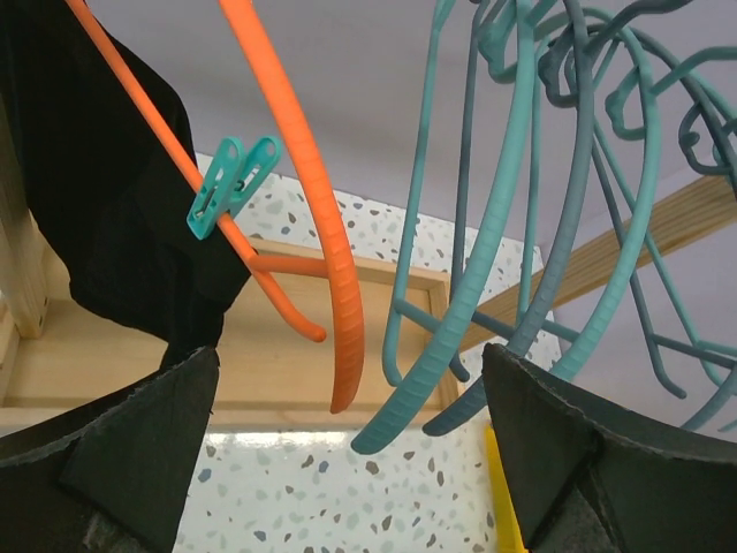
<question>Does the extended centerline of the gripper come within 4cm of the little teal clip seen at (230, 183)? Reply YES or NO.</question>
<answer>NO</answer>
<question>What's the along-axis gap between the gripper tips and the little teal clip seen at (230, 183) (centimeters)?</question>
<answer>6.8cm</answer>
